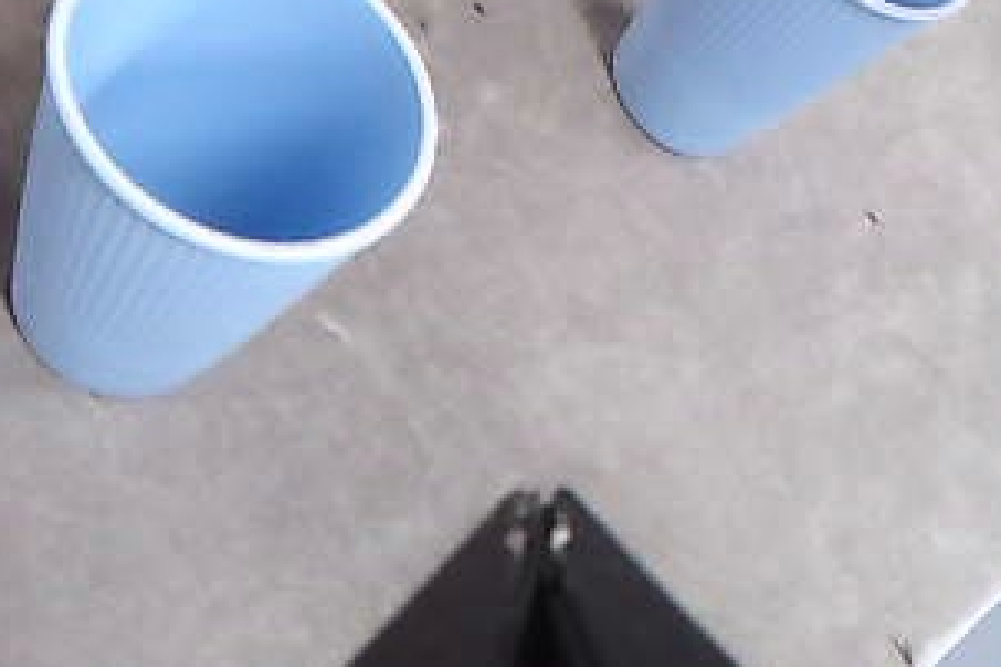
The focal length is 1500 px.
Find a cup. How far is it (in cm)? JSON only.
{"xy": [236, 127], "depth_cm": 37.6}
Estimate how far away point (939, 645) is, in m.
0.47
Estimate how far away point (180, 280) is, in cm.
31.1
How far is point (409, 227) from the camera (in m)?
0.46
